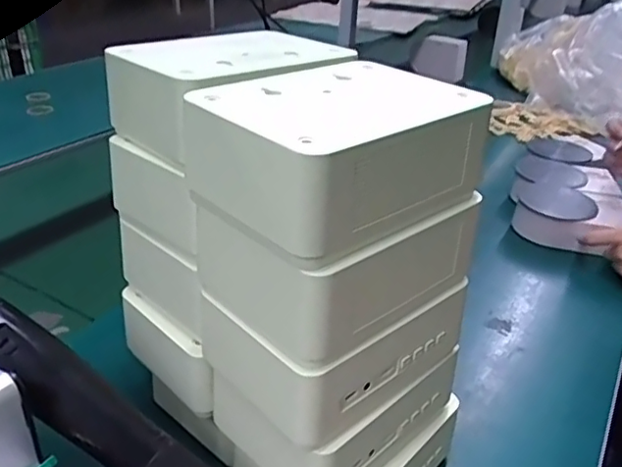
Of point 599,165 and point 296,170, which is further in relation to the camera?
point 599,165

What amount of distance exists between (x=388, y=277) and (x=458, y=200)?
6.0 centimetres

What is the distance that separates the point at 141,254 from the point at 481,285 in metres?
0.406

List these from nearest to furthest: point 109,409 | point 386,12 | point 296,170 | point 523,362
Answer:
point 296,170, point 109,409, point 523,362, point 386,12

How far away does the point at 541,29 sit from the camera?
1.347 meters

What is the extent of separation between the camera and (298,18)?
2.120 m

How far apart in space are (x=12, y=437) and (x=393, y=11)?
2.206 m

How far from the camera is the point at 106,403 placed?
1.137ft

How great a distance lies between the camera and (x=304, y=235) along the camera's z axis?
0.838ft

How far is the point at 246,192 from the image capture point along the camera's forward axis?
272 mm

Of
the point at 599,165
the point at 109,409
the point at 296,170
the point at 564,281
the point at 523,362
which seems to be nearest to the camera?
the point at 296,170

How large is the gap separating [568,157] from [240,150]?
0.751 m

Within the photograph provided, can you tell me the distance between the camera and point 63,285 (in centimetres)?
62.1

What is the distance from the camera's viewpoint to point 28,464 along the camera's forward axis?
0.326 metres

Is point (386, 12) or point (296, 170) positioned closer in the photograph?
point (296, 170)

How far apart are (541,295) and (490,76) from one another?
92.5 centimetres

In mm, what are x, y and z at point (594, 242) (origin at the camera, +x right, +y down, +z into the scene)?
(330, 11, 684)

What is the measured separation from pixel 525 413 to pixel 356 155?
35.4 centimetres

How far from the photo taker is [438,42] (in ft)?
4.727

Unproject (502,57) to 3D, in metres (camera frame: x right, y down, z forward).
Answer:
(0.465, -0.427, 1.424)

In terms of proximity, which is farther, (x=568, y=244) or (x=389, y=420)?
(x=568, y=244)

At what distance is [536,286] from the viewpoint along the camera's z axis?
2.181 feet

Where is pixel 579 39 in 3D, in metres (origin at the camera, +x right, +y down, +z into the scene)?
(0.548, -0.395, 1.199)
